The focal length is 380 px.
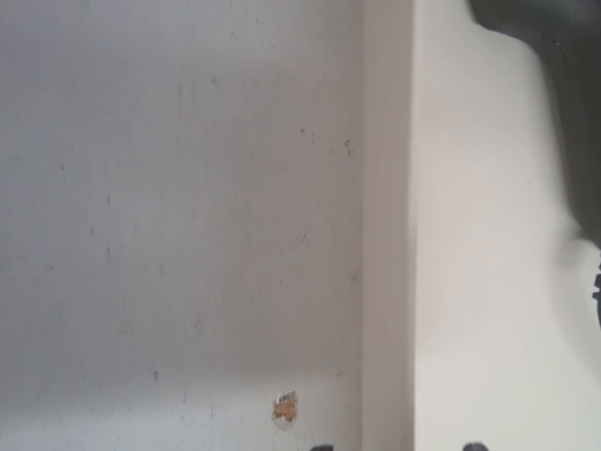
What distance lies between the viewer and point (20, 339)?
0.438 ft

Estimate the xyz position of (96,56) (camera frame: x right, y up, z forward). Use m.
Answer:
(-0.066, 0.052, 0.138)

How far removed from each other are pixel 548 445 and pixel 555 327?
4.8 cm

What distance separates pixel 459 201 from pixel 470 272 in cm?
2.7

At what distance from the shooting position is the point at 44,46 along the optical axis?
13.7cm

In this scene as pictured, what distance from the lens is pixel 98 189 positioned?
0.137m

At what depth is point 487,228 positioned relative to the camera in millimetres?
145

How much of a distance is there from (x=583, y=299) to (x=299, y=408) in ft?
0.422

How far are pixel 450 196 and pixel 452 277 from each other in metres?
0.030

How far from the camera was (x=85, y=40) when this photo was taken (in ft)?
0.453

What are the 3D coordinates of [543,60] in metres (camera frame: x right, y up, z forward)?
(0.101, 0.065, 0.143)

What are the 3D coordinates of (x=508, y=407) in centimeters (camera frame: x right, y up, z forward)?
(8.6, -7.1, 14.5)

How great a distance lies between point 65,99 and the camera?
0.449ft

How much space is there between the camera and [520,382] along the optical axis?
5.73 inches

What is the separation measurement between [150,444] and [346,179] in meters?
0.109

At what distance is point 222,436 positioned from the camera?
0.459 feet

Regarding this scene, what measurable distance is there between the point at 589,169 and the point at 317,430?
0.143m

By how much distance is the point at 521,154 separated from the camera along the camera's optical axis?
14.6cm
